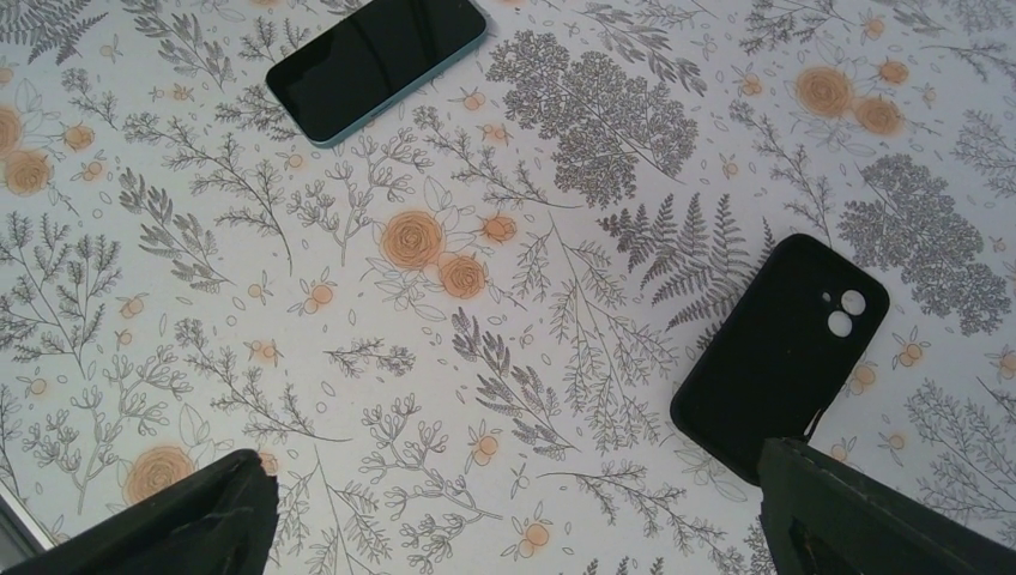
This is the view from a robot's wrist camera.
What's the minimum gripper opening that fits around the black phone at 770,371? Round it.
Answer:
8 cm
